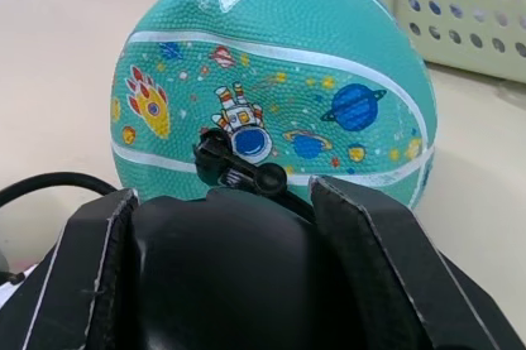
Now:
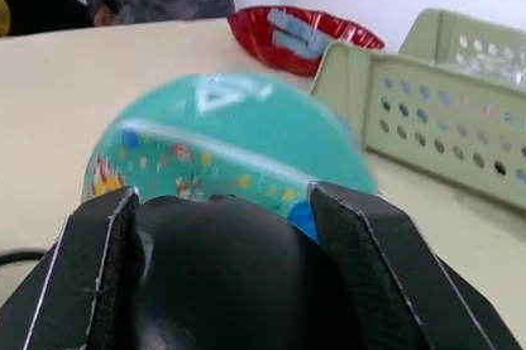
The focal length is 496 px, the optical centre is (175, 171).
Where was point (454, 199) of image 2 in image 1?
[496, 95]
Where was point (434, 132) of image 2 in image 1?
[469, 26]
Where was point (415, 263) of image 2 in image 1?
on the gripper
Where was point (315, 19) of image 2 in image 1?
out of view
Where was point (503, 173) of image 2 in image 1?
out of view
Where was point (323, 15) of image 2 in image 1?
out of view
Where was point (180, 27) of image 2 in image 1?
out of view
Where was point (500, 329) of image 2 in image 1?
on the gripper
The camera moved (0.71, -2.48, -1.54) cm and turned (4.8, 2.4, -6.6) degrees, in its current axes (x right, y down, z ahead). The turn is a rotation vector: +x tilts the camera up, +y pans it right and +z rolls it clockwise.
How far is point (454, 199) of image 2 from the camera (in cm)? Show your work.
Match in image 1: (496, 95)
Lens distortion: too large to triangulate
Estimated depth: about 46.7 cm
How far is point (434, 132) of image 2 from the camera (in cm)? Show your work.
Match in image 1: (469, 26)
Lens distortion: too large to triangulate
Estimated depth: about 46.8 cm
